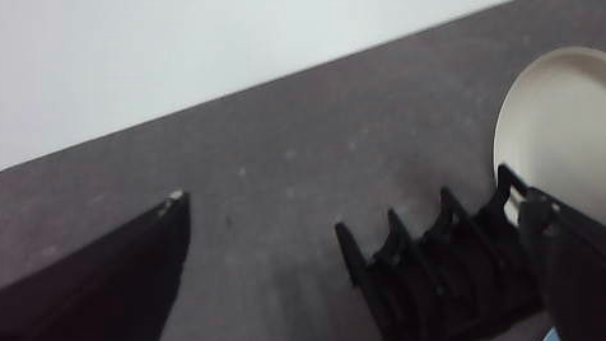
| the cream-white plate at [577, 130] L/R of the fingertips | right |
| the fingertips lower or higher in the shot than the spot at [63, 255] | higher |
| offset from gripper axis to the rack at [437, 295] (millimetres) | right 71, down 277 |
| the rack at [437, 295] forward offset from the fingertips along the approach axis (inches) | 11.9 |
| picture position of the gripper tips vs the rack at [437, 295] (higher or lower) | higher |
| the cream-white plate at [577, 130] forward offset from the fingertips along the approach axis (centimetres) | 36.2 |
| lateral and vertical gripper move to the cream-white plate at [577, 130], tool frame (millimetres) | right 198, down 143 |
